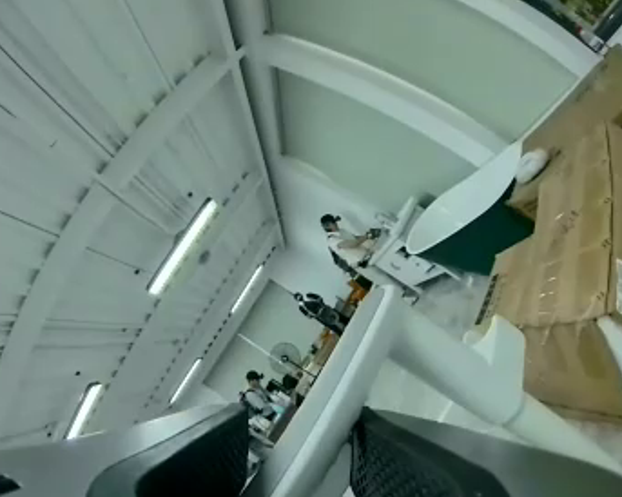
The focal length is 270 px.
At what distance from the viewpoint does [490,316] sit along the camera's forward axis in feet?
3.083

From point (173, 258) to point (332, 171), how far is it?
6.854 feet

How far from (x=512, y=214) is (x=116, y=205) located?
9.083 ft

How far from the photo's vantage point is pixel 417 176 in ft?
8.405

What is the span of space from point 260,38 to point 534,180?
7.209ft

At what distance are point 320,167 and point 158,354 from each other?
12.283 feet

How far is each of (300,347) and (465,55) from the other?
473.1 centimetres

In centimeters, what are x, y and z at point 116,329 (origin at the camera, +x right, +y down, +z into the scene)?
(-223.5, 90.0, 264.2)

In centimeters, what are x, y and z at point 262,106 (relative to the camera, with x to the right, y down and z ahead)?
(-49.8, -150.9, 272.2)

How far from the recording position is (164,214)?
8.514 feet

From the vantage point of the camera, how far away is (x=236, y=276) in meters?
4.752

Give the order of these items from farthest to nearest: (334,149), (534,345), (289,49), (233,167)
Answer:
(233,167) > (334,149) > (289,49) > (534,345)

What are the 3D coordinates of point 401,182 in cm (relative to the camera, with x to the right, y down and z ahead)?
(93.5, -69.0, 276.7)

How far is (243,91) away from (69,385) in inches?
141.85

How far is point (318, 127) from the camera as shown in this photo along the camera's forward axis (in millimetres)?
2800

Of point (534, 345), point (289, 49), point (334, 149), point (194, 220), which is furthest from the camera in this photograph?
point (334, 149)

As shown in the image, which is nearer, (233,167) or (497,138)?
(497,138)

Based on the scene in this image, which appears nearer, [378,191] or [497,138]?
[497,138]

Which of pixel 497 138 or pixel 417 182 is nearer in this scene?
pixel 497 138

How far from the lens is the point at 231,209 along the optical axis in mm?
3581

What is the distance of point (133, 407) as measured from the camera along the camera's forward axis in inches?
146.24

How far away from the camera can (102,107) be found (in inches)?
56.83

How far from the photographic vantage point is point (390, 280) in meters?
3.361
